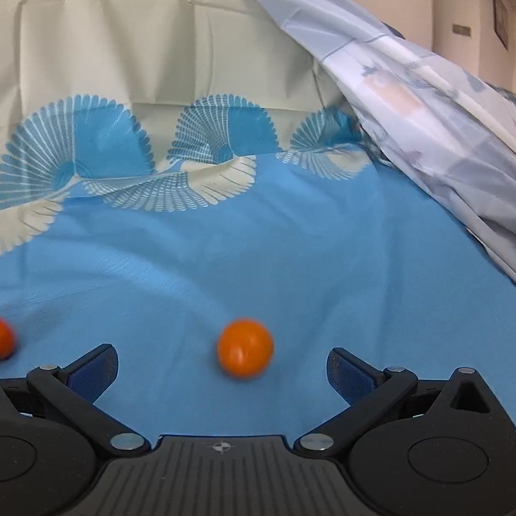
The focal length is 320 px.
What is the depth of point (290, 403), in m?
0.178
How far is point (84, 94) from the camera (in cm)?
39.7
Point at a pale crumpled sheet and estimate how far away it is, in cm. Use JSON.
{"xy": [441, 148], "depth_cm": 43.9}
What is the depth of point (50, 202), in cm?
39.0
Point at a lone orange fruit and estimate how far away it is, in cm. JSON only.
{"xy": [244, 348], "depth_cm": 18.8}
